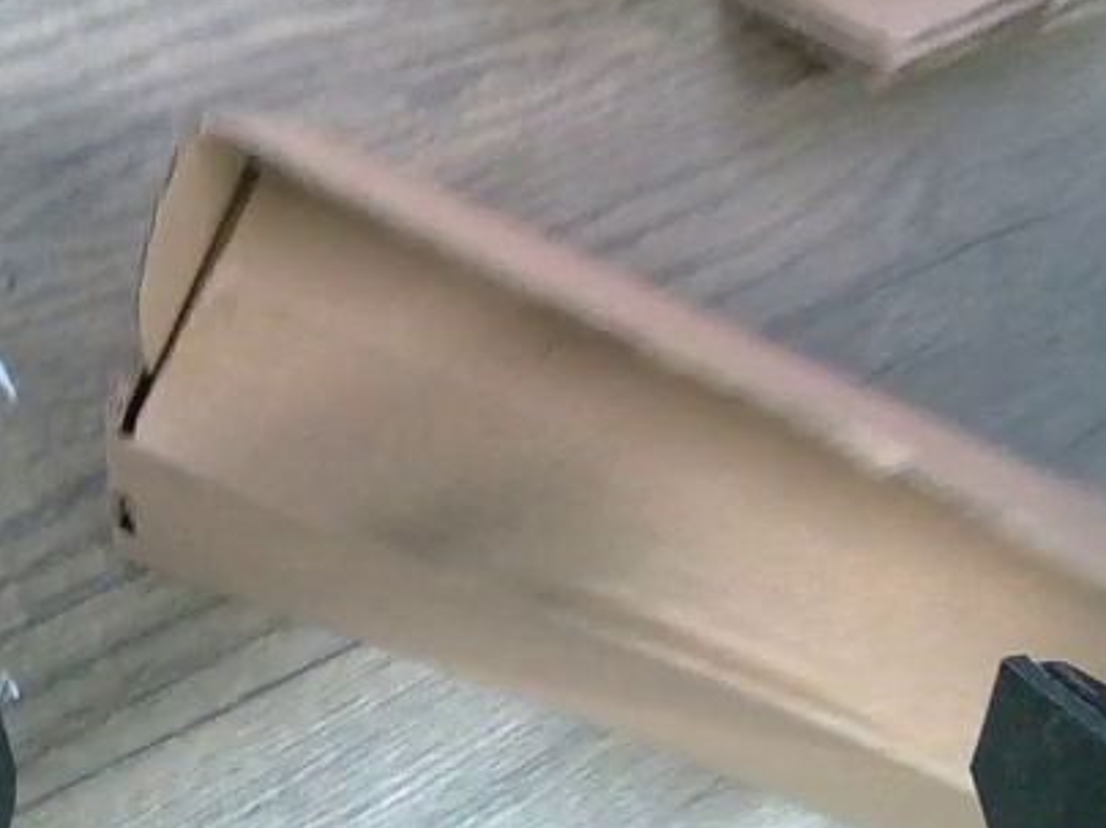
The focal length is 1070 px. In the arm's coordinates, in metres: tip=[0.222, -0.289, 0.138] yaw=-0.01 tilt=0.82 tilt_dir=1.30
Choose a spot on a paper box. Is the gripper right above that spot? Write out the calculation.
Paper box: at (413, 427)
Where the gripper would land: (317, 728)
Error right in the picture ≈ 0.001 m
Error up in the picture ≈ 0.038 m
Picture right, in the arm's axes = (cos(yaw), sin(yaw)) = (cos(-0.01), sin(-0.01)) = (1.000, -0.010)
Picture up, in the arm's axes = (-sin(yaw), cos(yaw)) = (0.010, 1.000)
Move = error right * picture right + error up * picture up = 0.001 * (1.000, -0.010) + 0.038 * (0.010, 1.000) = (0.001, 0.038) m
Target = tip + move = (0.222, -0.289) + (0.001, 0.038) = (0.223, -0.251) m
Distance to move = sqrt(0.001^2 + 0.038^2) = 0.038 m
Lined up (within 0.02 m)? 0.038 >= 0.02, so no
